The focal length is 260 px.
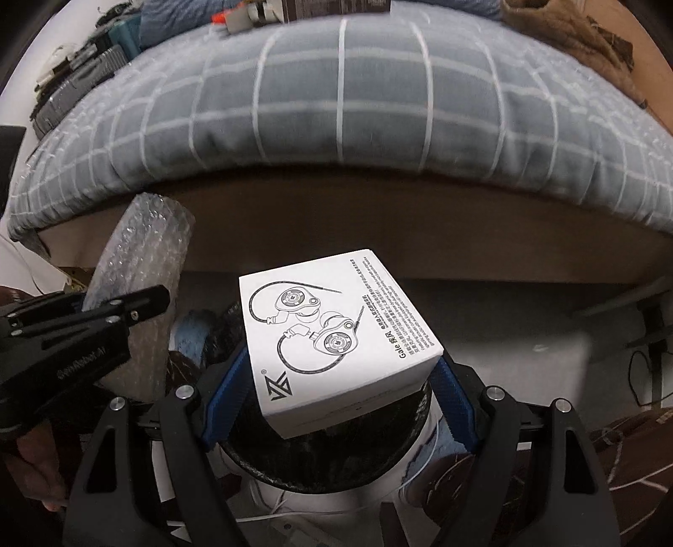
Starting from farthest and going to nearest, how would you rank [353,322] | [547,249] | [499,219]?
1. [547,249]
2. [499,219]
3. [353,322]

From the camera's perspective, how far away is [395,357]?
0.084 meters

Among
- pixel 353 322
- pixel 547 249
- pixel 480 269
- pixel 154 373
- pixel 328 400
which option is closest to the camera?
pixel 328 400

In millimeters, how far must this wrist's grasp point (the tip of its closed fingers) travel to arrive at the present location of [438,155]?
119

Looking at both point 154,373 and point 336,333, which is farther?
point 154,373

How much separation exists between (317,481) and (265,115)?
327 millimetres

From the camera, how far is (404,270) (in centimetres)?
31.0

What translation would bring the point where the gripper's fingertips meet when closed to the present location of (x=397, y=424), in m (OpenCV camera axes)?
(0.061, 0.135, 0.127)

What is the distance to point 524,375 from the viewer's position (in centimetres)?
47.4

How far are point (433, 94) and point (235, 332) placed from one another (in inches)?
12.72

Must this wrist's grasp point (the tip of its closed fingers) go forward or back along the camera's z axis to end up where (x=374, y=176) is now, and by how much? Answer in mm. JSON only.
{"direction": "forward", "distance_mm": 50}

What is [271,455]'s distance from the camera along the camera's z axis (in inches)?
9.76

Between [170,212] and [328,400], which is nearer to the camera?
[328,400]

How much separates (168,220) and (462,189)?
0.720 feet

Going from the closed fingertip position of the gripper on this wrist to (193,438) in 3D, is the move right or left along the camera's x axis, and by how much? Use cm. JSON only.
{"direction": "left", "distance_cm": 3.9}

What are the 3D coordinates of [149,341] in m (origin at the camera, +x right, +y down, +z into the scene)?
(-0.116, 0.040, 0.121)

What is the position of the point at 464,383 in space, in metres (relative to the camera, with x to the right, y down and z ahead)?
(0.041, 0.037, 0.075)

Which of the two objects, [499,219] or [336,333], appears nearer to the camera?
[336,333]

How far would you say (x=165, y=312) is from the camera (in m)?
0.136

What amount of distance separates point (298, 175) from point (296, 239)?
89 mm

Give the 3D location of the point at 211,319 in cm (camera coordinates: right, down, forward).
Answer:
(-31.3, 10.9, 55.7)

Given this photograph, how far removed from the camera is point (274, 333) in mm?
93

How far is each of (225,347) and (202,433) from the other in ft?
0.891

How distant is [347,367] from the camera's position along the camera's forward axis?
0.268 ft

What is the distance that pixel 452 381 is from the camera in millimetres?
77

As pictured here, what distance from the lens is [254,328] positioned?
94 mm

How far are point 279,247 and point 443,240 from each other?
0.174m
